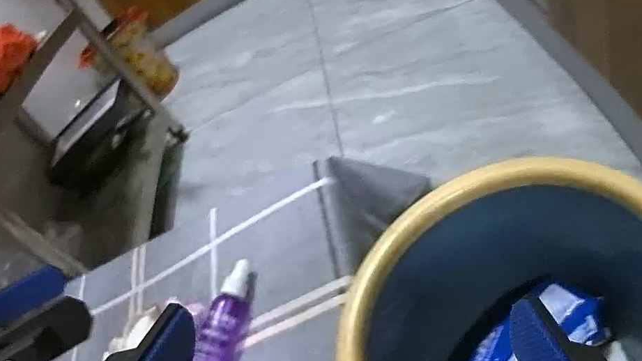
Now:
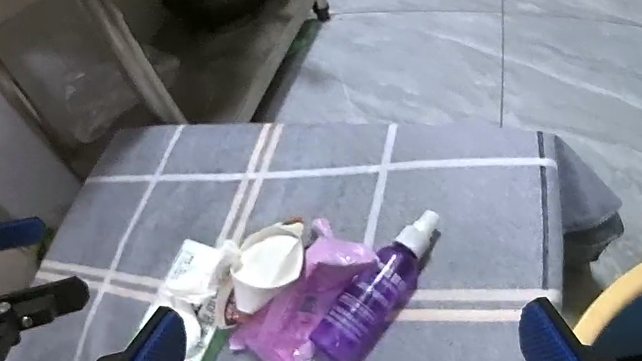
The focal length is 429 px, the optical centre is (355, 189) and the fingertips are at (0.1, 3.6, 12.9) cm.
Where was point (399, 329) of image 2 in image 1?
[248, 352]
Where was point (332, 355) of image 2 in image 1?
out of view
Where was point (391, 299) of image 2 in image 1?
[230, 333]
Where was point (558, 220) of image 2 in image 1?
[340, 221]
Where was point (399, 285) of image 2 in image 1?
[231, 322]
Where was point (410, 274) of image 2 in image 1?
[242, 311]
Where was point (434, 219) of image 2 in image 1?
[245, 264]
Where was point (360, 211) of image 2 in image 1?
[205, 282]
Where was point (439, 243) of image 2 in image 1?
[258, 280]
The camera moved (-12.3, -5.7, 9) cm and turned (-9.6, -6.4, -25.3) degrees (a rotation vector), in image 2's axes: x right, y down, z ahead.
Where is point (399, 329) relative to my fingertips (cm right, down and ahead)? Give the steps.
In image 1: (248, 352)
Lens distortion: too large to triangulate
Depth by eye ≈ 28.2 cm
Right of the camera ≈ 3.0 cm
Down from the camera ≈ 9.6 cm
From the fingertips = (right, down, depth) - fingertips = (3.0, 9.6, 28.2) - (0.1, 3.6, 12.9) = (2.9, 6.0, 15.3) cm
Between the fingers? no
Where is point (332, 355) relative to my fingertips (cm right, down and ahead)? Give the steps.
In image 1: out of view, so can't triangulate
Depth by eye ≈ 26.0 cm
Right of the camera ≈ -1.5 cm
Down from the camera ≈ 10.6 cm
From the fingertips = (right, down, depth) - fingertips = (-1.5, 10.6, 26.0) - (0.1, 3.6, 12.9) = (-1.6, 7.0, 13.1) cm
Between the fingers? no
